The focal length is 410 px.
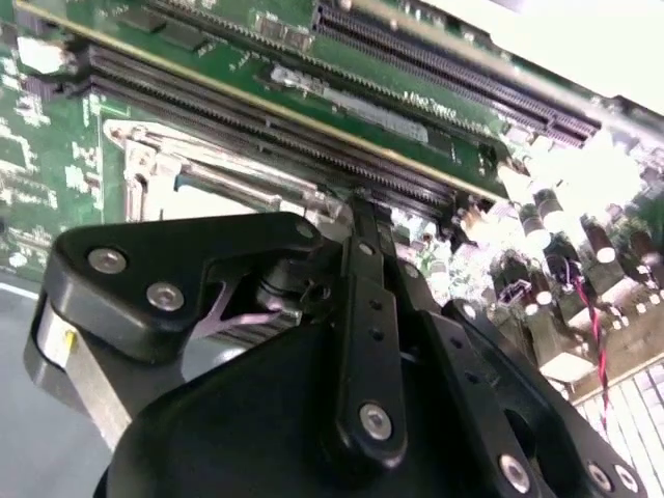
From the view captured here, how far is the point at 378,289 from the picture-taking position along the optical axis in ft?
0.32

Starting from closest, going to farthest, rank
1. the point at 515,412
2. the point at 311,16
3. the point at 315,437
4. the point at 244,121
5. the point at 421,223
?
the point at 315,437, the point at 515,412, the point at 311,16, the point at 244,121, the point at 421,223

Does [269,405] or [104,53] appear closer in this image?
[269,405]

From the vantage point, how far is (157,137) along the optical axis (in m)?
0.15

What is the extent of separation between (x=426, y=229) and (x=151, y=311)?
12.0 cm

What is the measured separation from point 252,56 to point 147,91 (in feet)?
0.15

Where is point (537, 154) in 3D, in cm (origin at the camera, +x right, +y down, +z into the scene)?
(7.0, -3.1, 13.7)

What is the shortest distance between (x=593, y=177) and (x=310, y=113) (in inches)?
4.03

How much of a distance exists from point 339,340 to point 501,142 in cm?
9.4

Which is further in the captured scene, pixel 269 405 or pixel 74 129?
pixel 74 129

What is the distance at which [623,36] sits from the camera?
5.2 centimetres

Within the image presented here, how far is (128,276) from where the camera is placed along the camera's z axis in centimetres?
7.2

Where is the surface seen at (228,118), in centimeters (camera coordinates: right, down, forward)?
(-3.5, -4.4, 14.2)

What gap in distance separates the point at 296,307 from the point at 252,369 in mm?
39

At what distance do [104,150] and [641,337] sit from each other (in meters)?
0.22

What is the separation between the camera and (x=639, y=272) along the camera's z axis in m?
0.15

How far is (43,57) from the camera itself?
119 mm

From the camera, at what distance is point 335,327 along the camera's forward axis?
0.279ft

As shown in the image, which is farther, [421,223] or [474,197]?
[421,223]

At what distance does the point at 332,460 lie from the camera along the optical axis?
6.0 cm

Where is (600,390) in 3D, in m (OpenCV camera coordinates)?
(0.107, 0.057, 0.162)

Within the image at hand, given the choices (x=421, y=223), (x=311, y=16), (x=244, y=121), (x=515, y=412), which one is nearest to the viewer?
(x=515, y=412)

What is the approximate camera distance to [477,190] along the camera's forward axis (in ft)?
0.37
